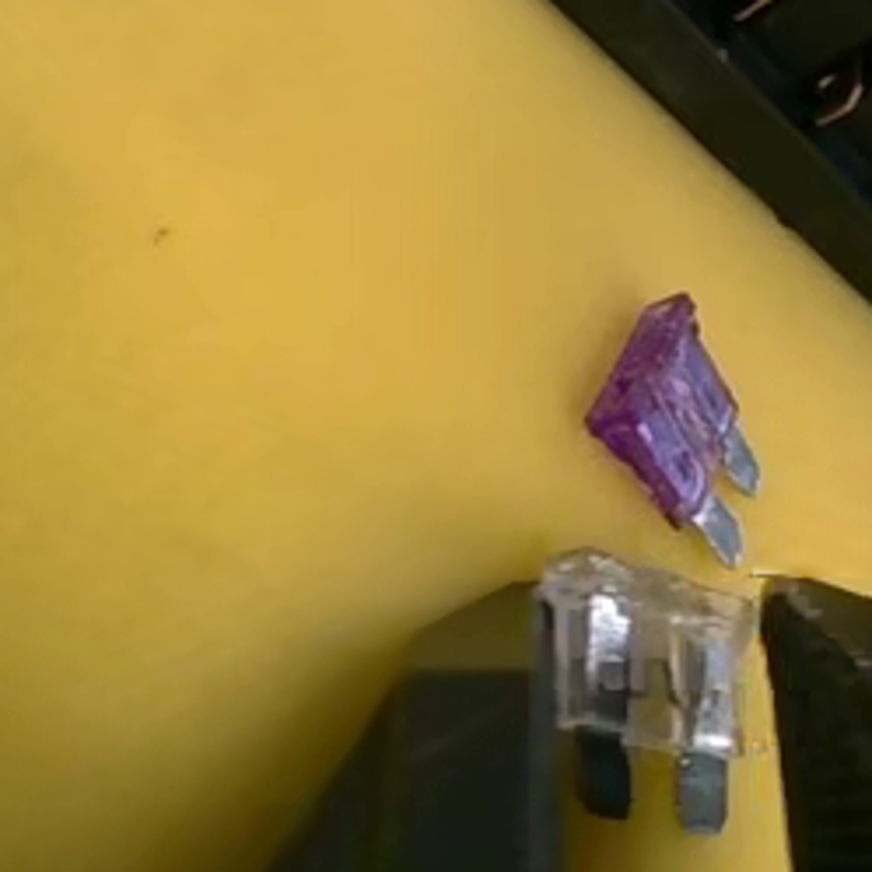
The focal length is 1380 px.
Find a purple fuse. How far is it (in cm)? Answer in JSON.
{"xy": [670, 414], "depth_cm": 11.3}
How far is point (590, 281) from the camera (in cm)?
11.6
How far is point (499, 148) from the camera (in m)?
0.11
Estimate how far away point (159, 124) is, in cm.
8.5
